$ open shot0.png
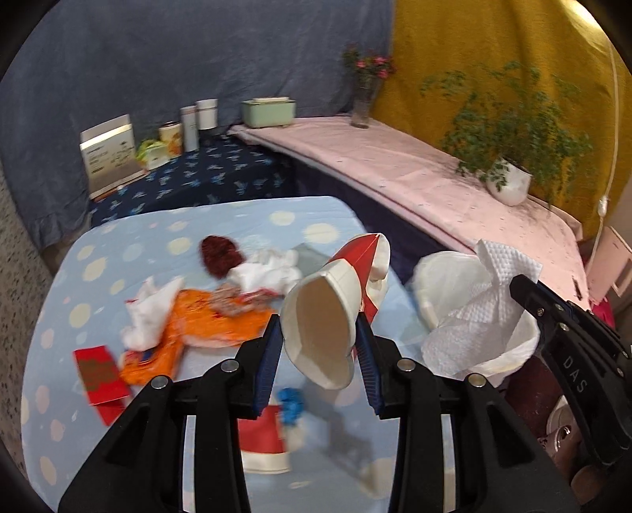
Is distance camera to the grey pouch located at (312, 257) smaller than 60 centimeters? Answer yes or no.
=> yes
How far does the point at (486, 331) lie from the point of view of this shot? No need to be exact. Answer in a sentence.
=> From the viewpoint of this photo, the point at (486, 331) is 13 centimeters away.
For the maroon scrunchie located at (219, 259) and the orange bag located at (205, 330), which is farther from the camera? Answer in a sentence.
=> Ranking the maroon scrunchie located at (219, 259) and the orange bag located at (205, 330) by depth, the farther comes out as the maroon scrunchie.
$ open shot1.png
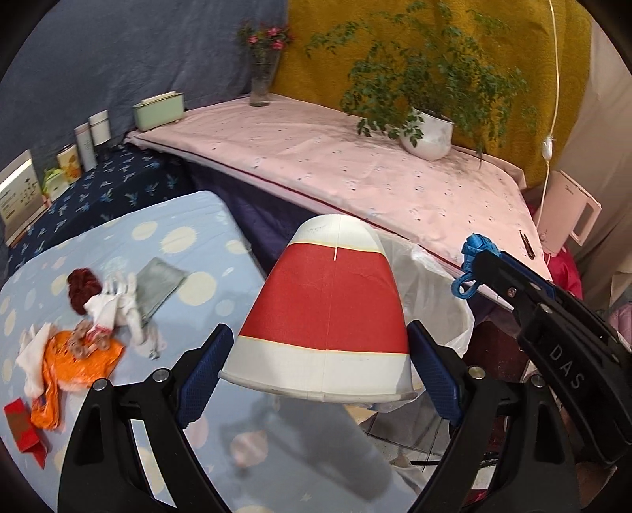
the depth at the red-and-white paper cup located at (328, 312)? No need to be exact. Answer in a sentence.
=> Along the camera's viewing axis, the red-and-white paper cup located at (328, 312) is 10 centimeters out.
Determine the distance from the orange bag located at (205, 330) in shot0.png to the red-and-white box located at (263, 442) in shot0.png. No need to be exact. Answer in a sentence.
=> The vector from the orange bag located at (205, 330) in shot0.png to the red-and-white box located at (263, 442) in shot0.png has a length of 14 centimeters.
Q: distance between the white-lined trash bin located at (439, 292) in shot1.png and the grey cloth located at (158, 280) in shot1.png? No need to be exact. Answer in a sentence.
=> The distance from the white-lined trash bin located at (439, 292) in shot1.png to the grey cloth located at (158, 280) in shot1.png is 40 centimeters.
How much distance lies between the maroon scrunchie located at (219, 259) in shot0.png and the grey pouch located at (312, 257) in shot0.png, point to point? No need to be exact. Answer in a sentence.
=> distance from the maroon scrunchie located at (219, 259) in shot0.png to the grey pouch located at (312, 257) in shot0.png is roughly 14 centimeters
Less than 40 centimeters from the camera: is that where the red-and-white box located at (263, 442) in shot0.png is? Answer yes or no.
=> yes
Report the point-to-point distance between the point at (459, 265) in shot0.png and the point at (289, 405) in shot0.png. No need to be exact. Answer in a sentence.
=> The distance separating the point at (459, 265) in shot0.png and the point at (289, 405) in shot0.png is roughly 40 centimeters.
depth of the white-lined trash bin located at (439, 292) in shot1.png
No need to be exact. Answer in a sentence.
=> The distance from the camera to the white-lined trash bin located at (439, 292) in shot1.png is 33 centimeters.
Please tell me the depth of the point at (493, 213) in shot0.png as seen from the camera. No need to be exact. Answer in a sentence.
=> Along the camera's viewing axis, the point at (493, 213) in shot0.png is 54 centimeters out.
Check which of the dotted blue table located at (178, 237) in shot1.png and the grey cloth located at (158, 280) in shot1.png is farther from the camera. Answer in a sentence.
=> Comparing the dotted blue table located at (178, 237) in shot1.png with the grey cloth located at (158, 280) in shot1.png, the object at greater depth is the dotted blue table.
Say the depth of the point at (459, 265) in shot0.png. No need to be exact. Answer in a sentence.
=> The point at (459, 265) in shot0.png has a depth from the camera of 42 centimeters.
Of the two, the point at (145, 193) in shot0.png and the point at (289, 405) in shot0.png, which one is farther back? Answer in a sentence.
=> In terms of distance to the camera, between the point at (145, 193) in shot0.png and the point at (289, 405) in shot0.png the larger belongs to the point at (145, 193) in shot0.png.
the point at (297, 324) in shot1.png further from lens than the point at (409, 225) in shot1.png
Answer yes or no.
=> no
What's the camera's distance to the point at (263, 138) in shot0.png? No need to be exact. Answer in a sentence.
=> The point at (263, 138) in shot0.png sits 78 centimeters from the camera.
